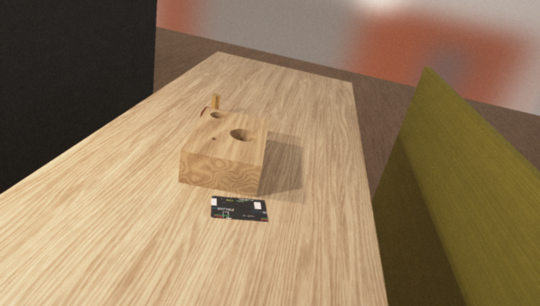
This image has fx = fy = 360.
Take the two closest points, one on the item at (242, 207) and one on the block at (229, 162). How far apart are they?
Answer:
Approx. 0.3 inches.
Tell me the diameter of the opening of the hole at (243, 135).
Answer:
Approx. 2.0 inches.
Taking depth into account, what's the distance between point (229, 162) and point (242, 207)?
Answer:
Approx. 2.9 inches.
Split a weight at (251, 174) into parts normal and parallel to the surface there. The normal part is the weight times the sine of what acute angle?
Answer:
Approx. 0 deg.
